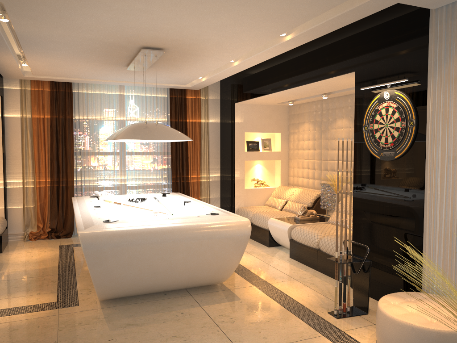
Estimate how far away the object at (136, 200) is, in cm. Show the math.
Endpoints: (126, 199), (146, 199)
True size ~ 28.1 cm
Apparent size = 146 - 126 = 20 px
Focal length ~ 400 px
Distance from the camera = focal length * true size / apparent size = 400 * 28.1 / 20 = 562.0 cm
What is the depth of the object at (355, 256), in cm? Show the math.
Endpoints: (347, 240), (356, 274)
True size ~ 32.8 cm
Apparent size = sqrt((356 - 347)**2 + (274 - 240)**2) = 35 px
Distance from the camera = focal length * true size / apparent size = 400 * 32.8 / 35 = 374.9 cm
